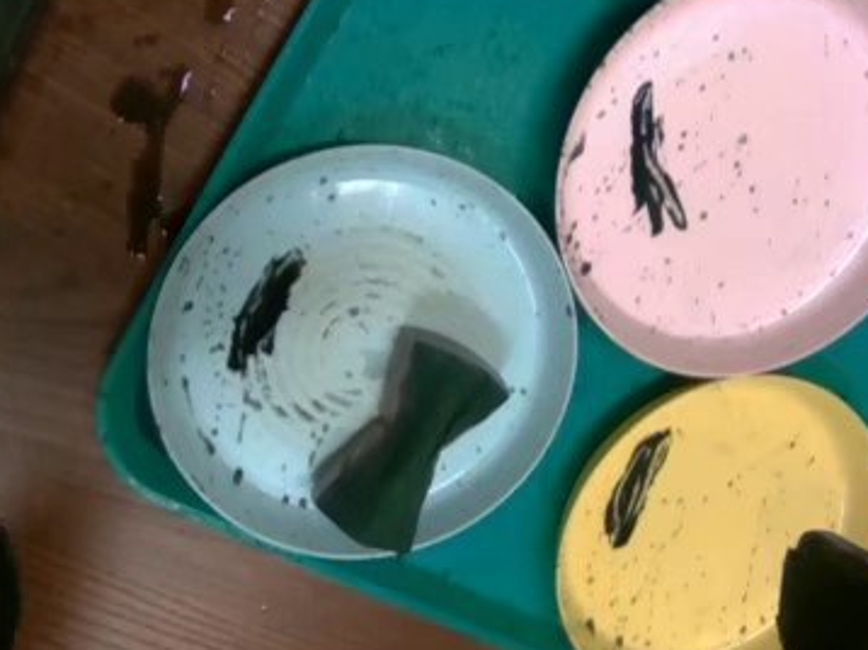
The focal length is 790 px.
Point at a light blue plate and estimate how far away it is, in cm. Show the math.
Location: (326, 275)
Opposite edges: (210, 503), (513, 200)
Size in the image = √((513 - 210)² + (503 - 200)²) = 429 px
Actual size ≈ 18.6 cm
Depth = focal length × actual size / size in the image = 790 × 18.6 / 429 = 34.3 cm
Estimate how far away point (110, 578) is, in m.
0.362
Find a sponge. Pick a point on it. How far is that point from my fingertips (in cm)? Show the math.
Where the fingertips would meet: at (391, 567), depth ≈ 9.5 cm
Sponge: at (408, 432), depth ≈ 33.9 cm
Forward = object depth - fingertip depth = 33.9 - 9.5 = 24.4 cm
Right of the fingertips ≈ 0.5 cm
Down from the fingertips ≈ 2.8 cm
Distance = √(forward² + right² + down²) = √(24.4² + 0.5² + 2.8²) = 24.6 cm
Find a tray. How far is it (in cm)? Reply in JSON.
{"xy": [447, 18], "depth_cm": 33.1}
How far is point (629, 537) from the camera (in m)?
0.407
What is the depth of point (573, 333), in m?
0.354
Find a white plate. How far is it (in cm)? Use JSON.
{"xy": [755, 166], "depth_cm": 36.1}
